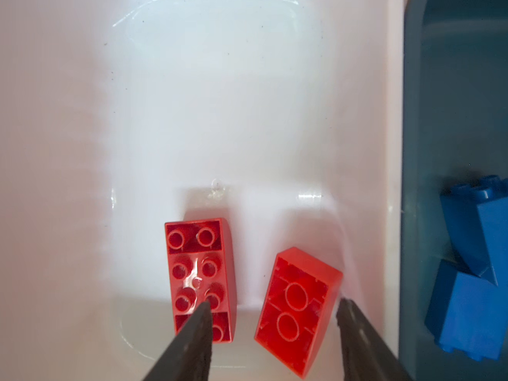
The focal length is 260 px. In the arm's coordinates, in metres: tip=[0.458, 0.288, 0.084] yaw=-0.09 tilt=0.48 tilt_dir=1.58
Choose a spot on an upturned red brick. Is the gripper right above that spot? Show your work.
Upturned red brick: pixel (295, 307)
Where the gripper would land: (275, 271)
Gap right in the image ~ 0.010 m
Gap up in the image ~ -0.016 m
Image right, in the arm's axes = (cos(yaw), sin(yaw)) = (cos(-0.09), sin(-0.09)) = (0.996, -0.090)
Image up, in the arm's axes = (-sin(yaw), cos(yaw)) = (0.090, 0.996)
Move = gap right * image right + gap up * image up = 0.010 * (0.996, -0.090) + (-0.016) * (0.090, 0.996) = (0.009, -0.017) m
Target = tip + move = (0.458, 0.288) + (0.009, -0.017) = (0.467, 0.271) m
Distance to move = sqrt(0.009**2 + (-0.017)**2) = 0.019 m
Lined up (within 0.02 m)? 0.019 < 0.02, so yes
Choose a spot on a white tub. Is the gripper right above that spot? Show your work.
White tub: pixel (61, 147)
Where the gripper would land: (275, 271)
Gap right in the image ~ -0.109 m
Gap up in the image ~ 0.060 m
Image right, in the arm's axes = (cos(yaw), sin(yaw)) = (cos(-0.09), sin(-0.09)) = (0.996, -0.090)
Image up, in the arm's axes = (-sin(yaw), cos(yaw)) = (0.090, 0.996)
Move = gap right * image right + gap up * image up = -0.109 * (0.996, -0.090) + 0.060 * (0.090, 0.996) = (-0.103, 0.070) m
Target = tip + move = (0.458, 0.288) + (-0.103, 0.070) = (0.355, 0.358) m
Distance to move = sqrt((-0.103)**2 + 0.070**2) = 0.125 m
Lined up (within 0.02 m)? 0.125 >= 0.02, so no
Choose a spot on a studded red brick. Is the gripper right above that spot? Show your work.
Studded red brick: pixel (199, 267)
Where the gripper would land: (275, 271)
Gap right in the image ~ -0.040 m
Gap up in the image ~ 0.001 m
Image right, in the arm's axes = (cos(yaw), sin(yaw)) = (cos(-0.09), sin(-0.09)) = (0.996, -0.090)
Image up, in the arm's axes = (-sin(yaw), cos(yaw)) = (0.090, 0.996)
Move = gap right * image right + gap up * image up = -0.040 * (0.996, -0.090) + 0.001 * (0.090, 0.996) = (-0.040, 0.005) m
Target = tip + move = (0.458, 0.288) + (-0.040, 0.005) = (0.418, 0.293) m
Distance to move = sqrt((-0.040)**2 + 0.005**2) = 0.040 m
Lined up (within 0.02 m)? 0.040 >= 0.02, so no
